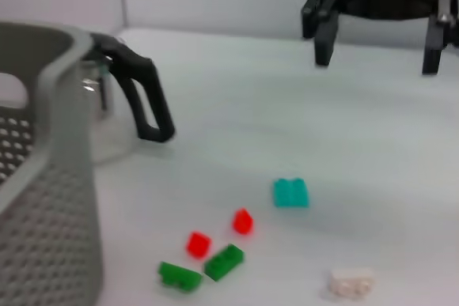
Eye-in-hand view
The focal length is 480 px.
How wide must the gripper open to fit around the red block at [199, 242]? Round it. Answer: 2 cm
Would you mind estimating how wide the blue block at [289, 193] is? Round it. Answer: 3 cm
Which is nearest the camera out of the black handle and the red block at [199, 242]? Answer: The red block
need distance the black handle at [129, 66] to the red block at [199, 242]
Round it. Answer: 19 cm
